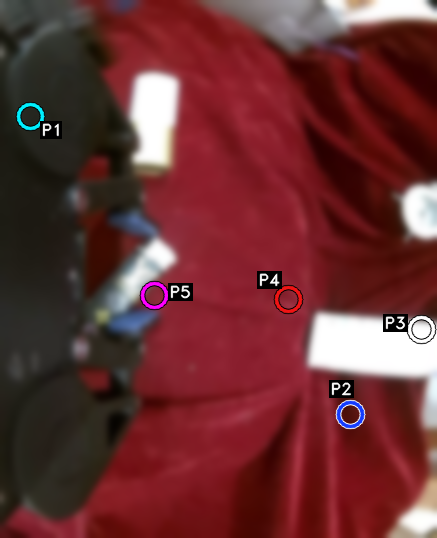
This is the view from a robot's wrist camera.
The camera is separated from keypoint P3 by 19.8 centimetres.
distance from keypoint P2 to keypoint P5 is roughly 24.2 centimetres
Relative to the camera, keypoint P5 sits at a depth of 15.4 centimetres.
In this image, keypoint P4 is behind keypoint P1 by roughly 19.0 centimetres.
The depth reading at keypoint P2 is 22.1 centimetres.
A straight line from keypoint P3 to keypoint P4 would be 15.6 centimetres long.
